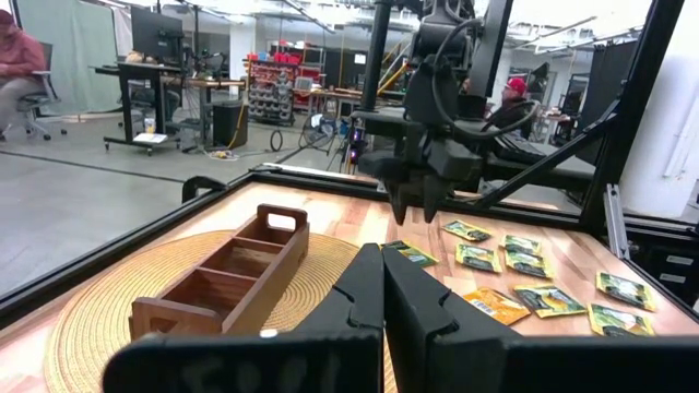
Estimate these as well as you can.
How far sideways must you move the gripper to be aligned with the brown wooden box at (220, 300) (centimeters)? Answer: 14.7 to the left
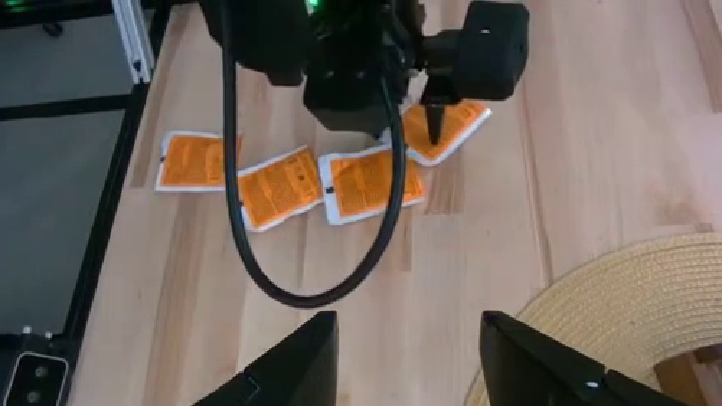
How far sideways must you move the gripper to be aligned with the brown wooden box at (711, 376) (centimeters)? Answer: 17.9 to the right
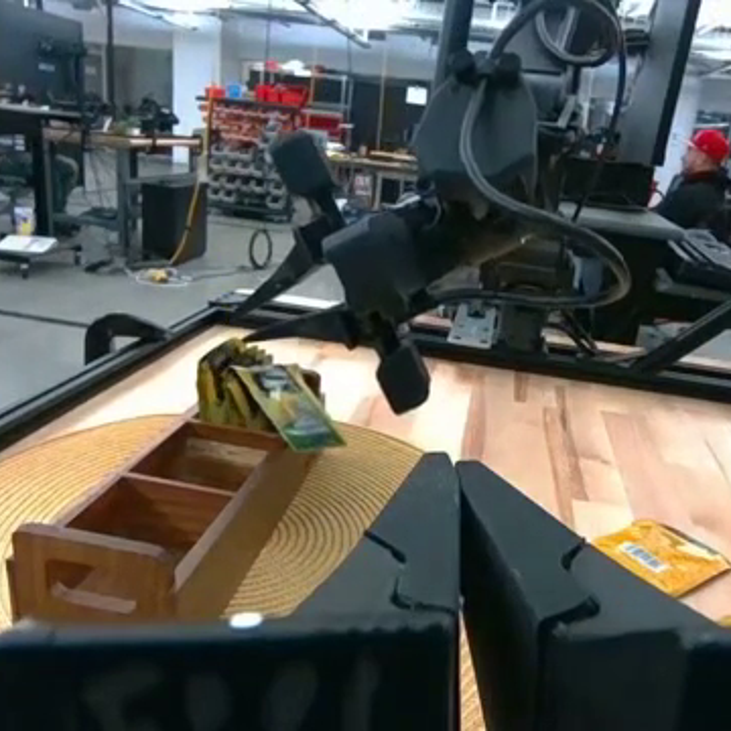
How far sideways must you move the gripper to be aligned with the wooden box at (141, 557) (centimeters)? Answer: 12.0 to the left
